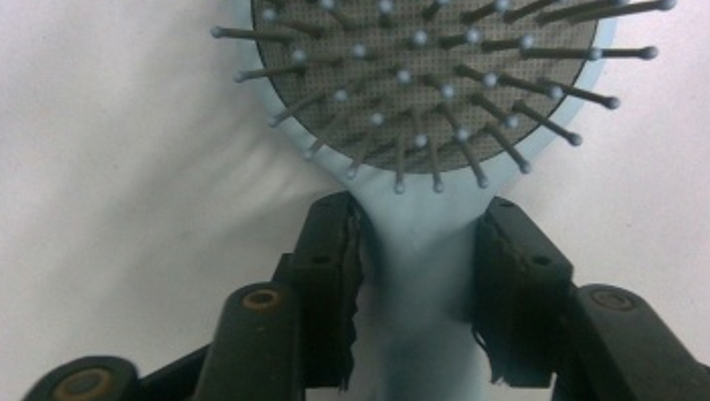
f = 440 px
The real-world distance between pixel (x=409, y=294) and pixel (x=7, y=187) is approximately 9.6 cm.
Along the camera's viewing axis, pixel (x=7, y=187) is 10.4 cm out.
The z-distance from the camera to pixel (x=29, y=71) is 9.8 cm.
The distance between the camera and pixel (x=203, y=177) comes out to 10.3 cm.
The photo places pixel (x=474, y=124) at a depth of 7.6 cm.
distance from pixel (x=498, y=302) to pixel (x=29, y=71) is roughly 10.9 cm
